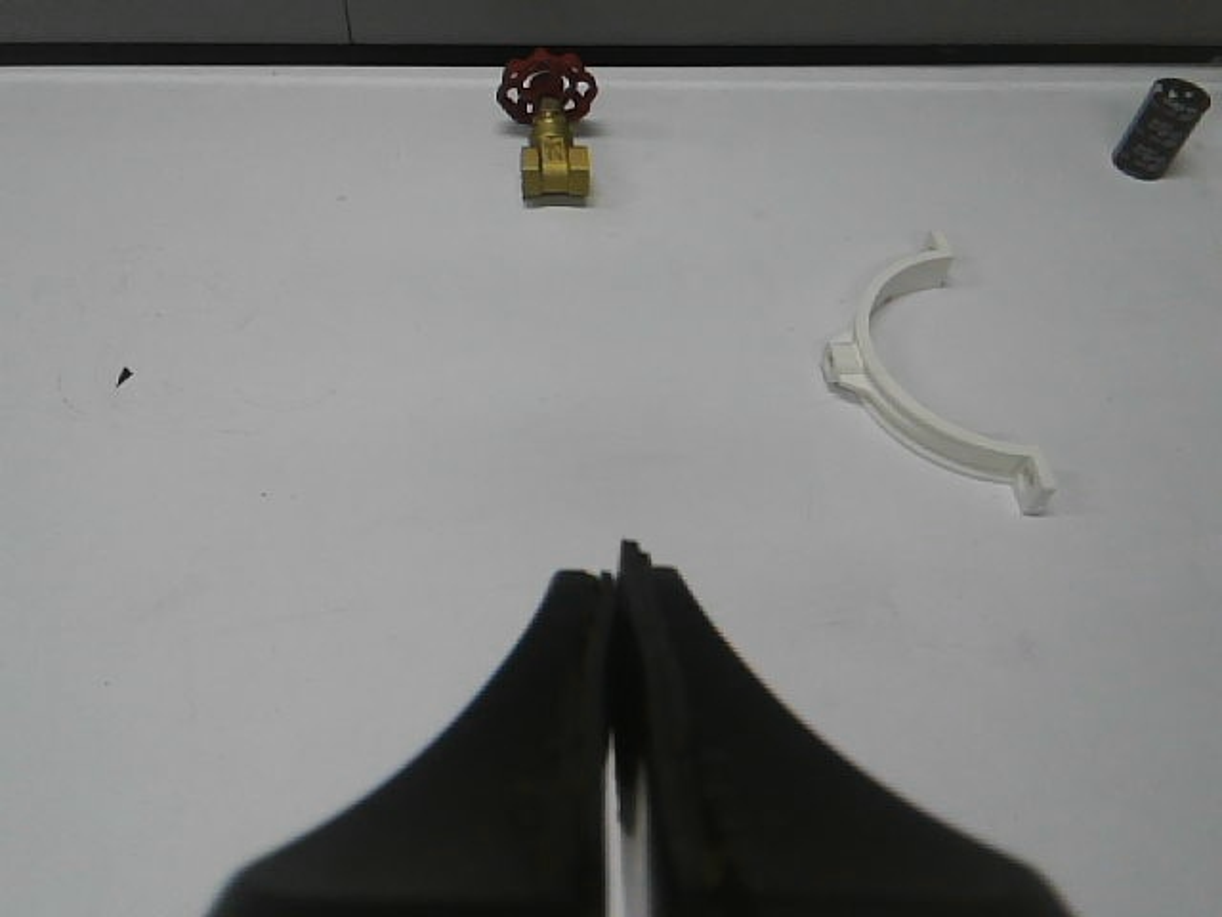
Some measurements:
Question: A person stands across from the camera looking straight at it. To that person, is the small dark cylinder at <1173, 106> on the left or right side of the brass valve at <548, 90>?
Answer: Left

Question: Would a person facing the camera need to reach to their left to get the small dark cylinder at <1173, 106>?
Answer: Yes

